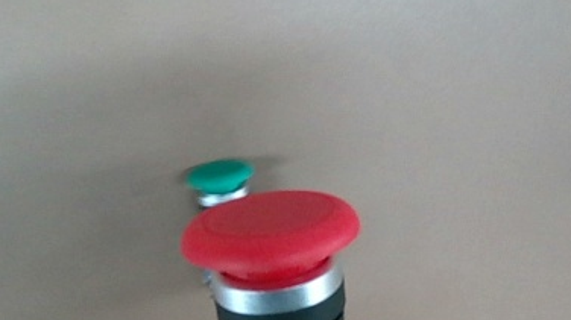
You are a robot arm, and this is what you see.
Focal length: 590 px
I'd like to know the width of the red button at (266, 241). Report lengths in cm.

3.8

